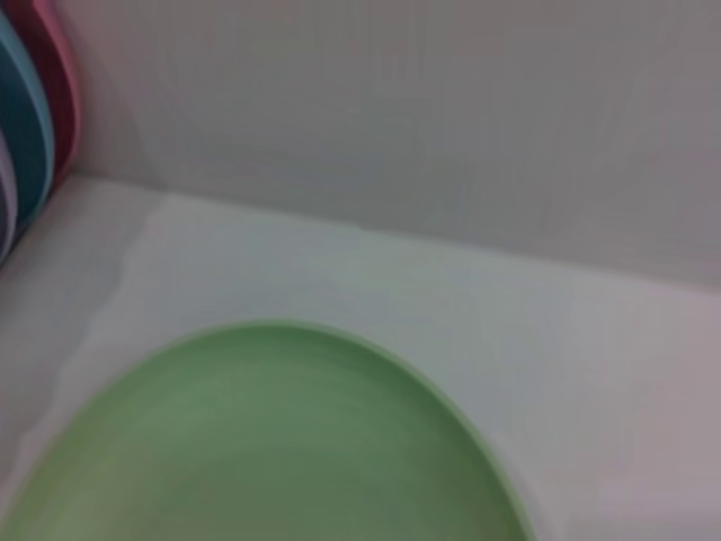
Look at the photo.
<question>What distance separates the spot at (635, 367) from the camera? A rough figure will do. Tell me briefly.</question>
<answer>The spot at (635, 367) sits about 33 centimetres away.</answer>
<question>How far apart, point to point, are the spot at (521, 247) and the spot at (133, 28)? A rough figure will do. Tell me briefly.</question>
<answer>It comes to 23 centimetres.</answer>
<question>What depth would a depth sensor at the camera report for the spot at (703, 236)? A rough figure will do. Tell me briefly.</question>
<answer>It's roughly 34 centimetres from the lens.</answer>
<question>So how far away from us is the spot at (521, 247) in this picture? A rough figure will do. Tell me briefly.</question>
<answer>It's roughly 37 centimetres from the lens.</answer>
